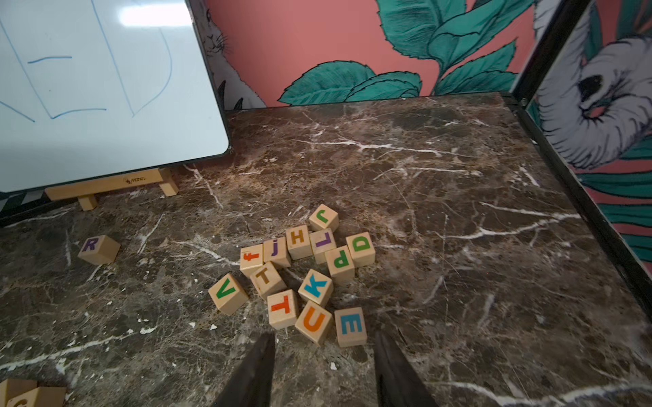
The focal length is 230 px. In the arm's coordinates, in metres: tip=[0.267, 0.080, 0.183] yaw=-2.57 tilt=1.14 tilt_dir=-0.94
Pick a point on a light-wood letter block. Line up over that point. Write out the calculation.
Light-wood letter block: at (227, 294)
Going straight down, the gripper lands at: (347, 376)
Offset right in the image ≈ -0.133 m
Offset up in the image ≈ 0.072 m
Image right, in the arm's axes = (cos(yaw), sin(yaw)) = (cos(-2.57), sin(-2.57)) = (-0.841, -0.541)
Image up, in the arm's axes = (-sin(yaw), cos(yaw)) = (0.541, -0.841)
Move = offset right × image right + offset up × image up = -0.133 × (-0.841, -0.541) + 0.072 × (0.541, -0.841) = (0.151, 0.011) m
Goal = tip + move = (0.267, 0.080) + (0.151, 0.011) = (0.418, 0.091) m
Length of the move = √(0.151² + 0.011²) = 0.151 m
Already lined up (within 0.02 m)? 0.151 ≥ 0.02, so no
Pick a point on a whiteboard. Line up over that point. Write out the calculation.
Whiteboard: at (109, 102)
Going straight down, the gripper lands at: (347, 376)
Offset right in the image ≈ -0.326 m
Offset up in the image ≈ 0.304 m
Image right, in the arm's axes = (cos(yaw), sin(yaw)) = (cos(-2.57), sin(-2.57)) = (-0.841, -0.541)
Image up, in the arm's axes = (-sin(yaw), cos(yaw)) = (0.541, -0.841)
Move = offset right × image right + offset up × image up = -0.326 × (-0.841, -0.541) + 0.304 × (0.541, -0.841) = (0.439, -0.079) m
Goal = tip + move = (0.267, 0.080) + (0.439, -0.079) = (0.706, 0.001) m
Length of the move = √(0.439² + (-0.079)²) = 0.446 m
Already lined up (within 0.02 m)? 0.446 ≥ 0.02, so no
